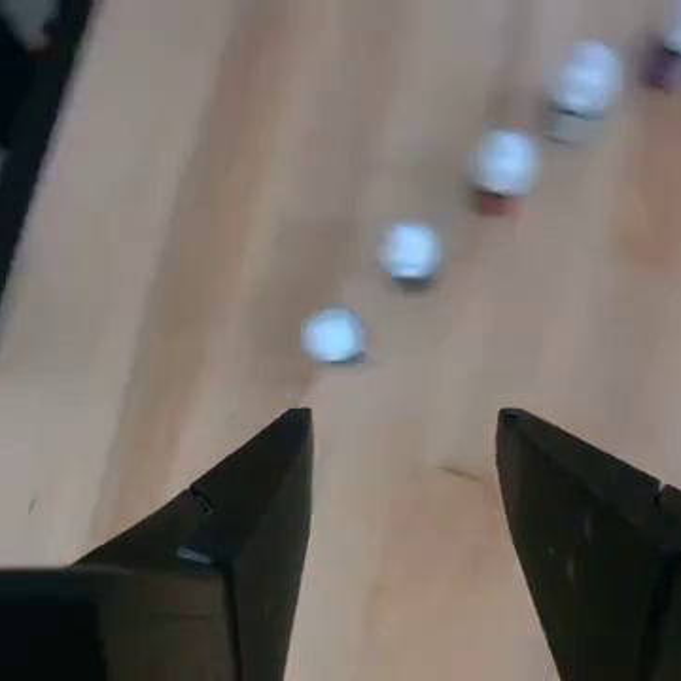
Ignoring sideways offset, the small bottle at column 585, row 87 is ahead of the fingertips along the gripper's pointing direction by 12.0 centimetres.
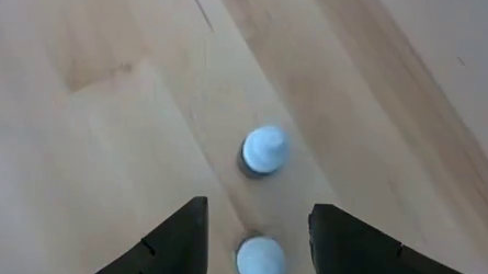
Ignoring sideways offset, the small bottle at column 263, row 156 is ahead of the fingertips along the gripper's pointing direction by 2.8 centimetres.
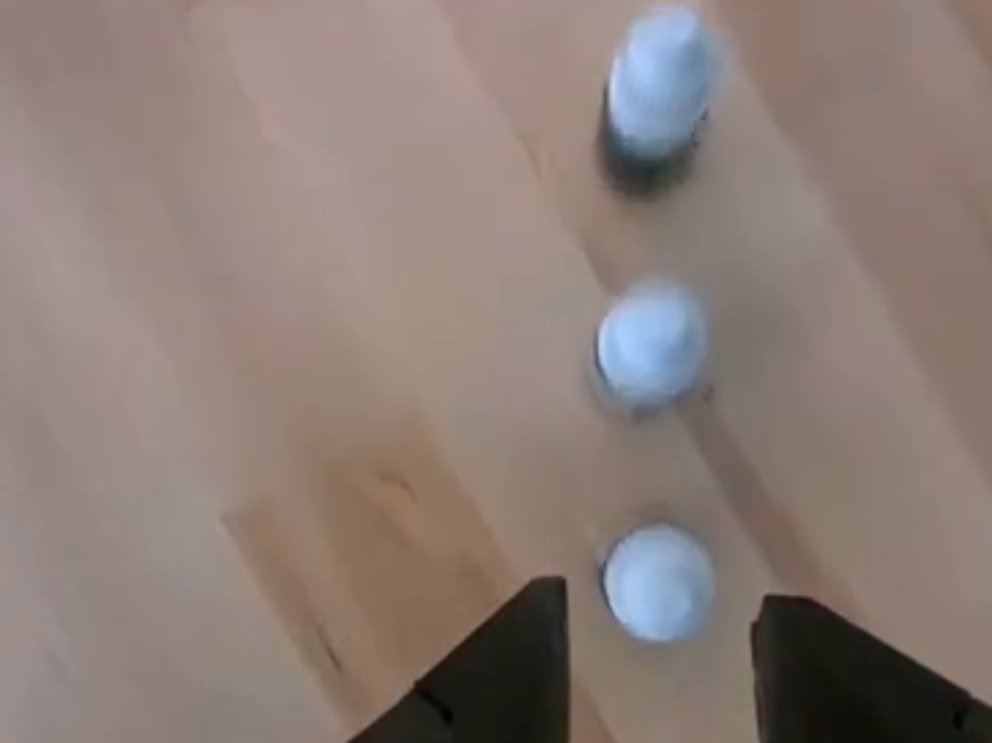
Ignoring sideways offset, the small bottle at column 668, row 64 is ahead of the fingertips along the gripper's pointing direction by 5.3 centimetres.
